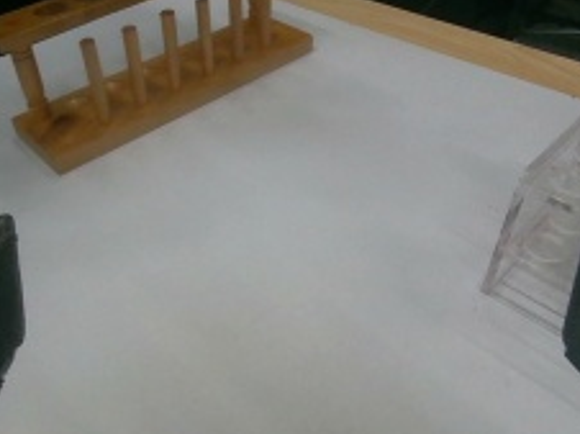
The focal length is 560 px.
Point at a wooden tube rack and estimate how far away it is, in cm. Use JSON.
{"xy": [78, 124], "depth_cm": 38.2}
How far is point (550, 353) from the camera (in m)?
0.246
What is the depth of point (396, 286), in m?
0.280
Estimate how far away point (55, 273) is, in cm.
30.0
